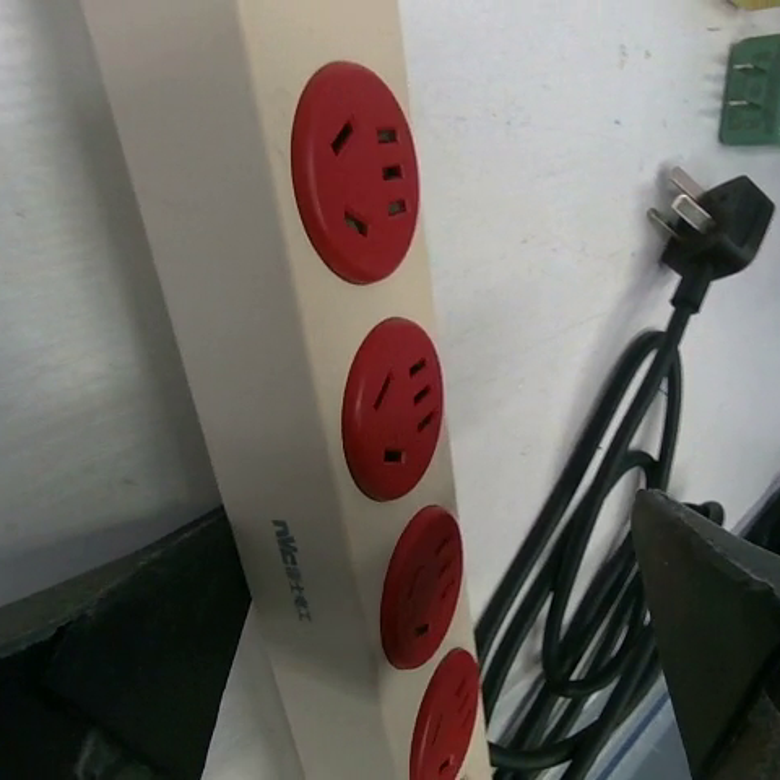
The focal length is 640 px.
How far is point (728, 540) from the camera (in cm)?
11.2
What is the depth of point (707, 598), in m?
0.105
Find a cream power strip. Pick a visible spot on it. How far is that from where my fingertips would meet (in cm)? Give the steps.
Where the fingertips would meet: at (448, 500), depth ≈ 14.8 cm
Cream power strip: at (265, 134), depth ≈ 8.6 cm
Forward = object depth − fingertip depth = 8.6 − 14.8 = -6.2 cm
Right of the fingertips ≈ -2.2 cm
Down from the fingertips ≈ -6.0 cm
Distance = √(forward² + right² + down²) = √((-6.2)² + (-2.2)² + (-6.0)²) = 8.9 cm
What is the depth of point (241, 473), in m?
0.114
